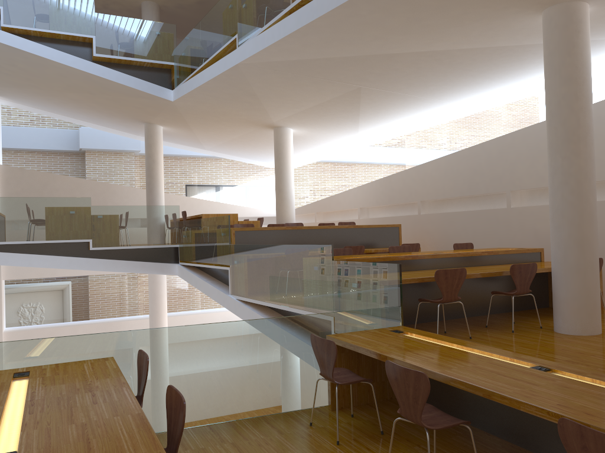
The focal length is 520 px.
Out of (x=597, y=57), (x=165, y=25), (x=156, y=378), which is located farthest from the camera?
(x=165, y=25)

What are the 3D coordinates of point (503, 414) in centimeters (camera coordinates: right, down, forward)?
(136, 128, 355)

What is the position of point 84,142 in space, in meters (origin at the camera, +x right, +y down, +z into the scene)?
(-5.79, -2.24, 13.92)

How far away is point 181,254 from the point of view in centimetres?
1010

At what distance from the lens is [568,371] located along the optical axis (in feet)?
9.82

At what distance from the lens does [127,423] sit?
2.35 meters

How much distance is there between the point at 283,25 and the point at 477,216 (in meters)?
4.60

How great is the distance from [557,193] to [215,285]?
5.39 meters

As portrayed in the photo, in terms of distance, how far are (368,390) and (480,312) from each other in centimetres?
261

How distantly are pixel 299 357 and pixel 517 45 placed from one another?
15.7 ft

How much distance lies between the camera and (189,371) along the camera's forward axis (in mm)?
3947

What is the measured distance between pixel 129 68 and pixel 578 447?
10.1 m

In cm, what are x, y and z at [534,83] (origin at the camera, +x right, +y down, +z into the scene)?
(347, -214, 783)

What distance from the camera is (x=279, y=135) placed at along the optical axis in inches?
455

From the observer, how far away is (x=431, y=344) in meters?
3.80

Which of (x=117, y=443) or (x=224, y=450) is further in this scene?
(x=224, y=450)

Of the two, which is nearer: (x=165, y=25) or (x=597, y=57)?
(x=597, y=57)

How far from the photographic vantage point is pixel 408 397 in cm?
285

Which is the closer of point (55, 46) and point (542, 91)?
point (542, 91)

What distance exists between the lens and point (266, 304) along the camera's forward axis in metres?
6.94

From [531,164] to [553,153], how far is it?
2.69 metres

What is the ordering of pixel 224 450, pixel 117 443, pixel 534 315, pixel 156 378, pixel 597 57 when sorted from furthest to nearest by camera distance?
pixel 597 57 > pixel 534 315 > pixel 156 378 > pixel 224 450 > pixel 117 443

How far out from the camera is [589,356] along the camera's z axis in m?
4.24
